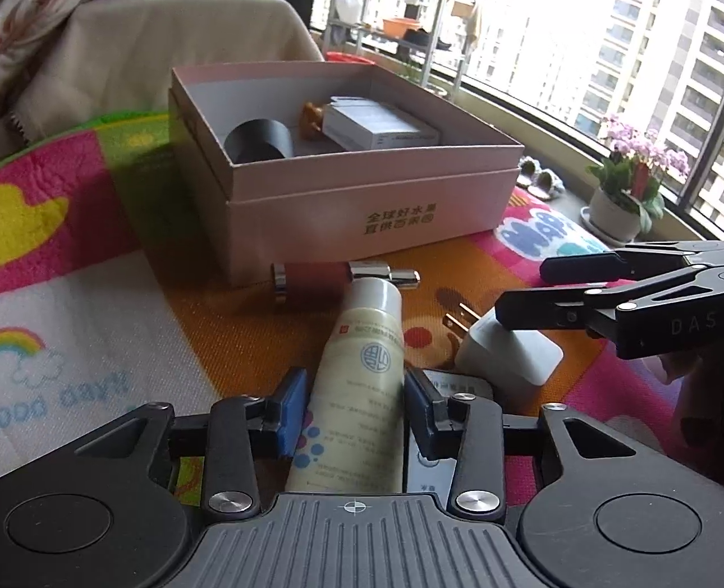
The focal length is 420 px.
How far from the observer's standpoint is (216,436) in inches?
3.16

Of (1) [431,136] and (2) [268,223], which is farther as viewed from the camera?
(1) [431,136]

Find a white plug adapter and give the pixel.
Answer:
(511,357)

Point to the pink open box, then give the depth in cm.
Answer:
[380, 188], 21.0 cm

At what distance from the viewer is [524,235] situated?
29.9 cm

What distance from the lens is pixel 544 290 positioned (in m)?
0.171

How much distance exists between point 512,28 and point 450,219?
2.447 m

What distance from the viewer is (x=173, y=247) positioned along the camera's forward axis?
0.726 feet

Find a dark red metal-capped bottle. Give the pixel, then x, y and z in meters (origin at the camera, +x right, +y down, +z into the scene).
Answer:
[315, 278], at (-0.022, -0.007, 0.196)

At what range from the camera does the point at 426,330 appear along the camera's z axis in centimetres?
21.1

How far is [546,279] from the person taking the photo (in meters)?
0.256

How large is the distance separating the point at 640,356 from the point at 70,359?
23.2cm

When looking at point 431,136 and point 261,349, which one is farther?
point 431,136

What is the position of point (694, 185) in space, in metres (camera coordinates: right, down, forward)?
(1.495, -0.463, 1.397)

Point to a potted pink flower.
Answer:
(632,183)

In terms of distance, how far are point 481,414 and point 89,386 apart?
0.153 meters

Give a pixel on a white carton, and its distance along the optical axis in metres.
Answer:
(380,124), 0.295 metres

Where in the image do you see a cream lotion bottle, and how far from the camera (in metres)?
(361, 379), 0.132 metres

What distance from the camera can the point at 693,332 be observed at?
0.118 metres

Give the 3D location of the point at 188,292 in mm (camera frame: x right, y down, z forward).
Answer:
(-87, -1, 199)

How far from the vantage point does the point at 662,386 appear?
203 millimetres

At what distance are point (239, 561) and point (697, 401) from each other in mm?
215

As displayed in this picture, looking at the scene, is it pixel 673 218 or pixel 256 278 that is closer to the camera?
pixel 256 278
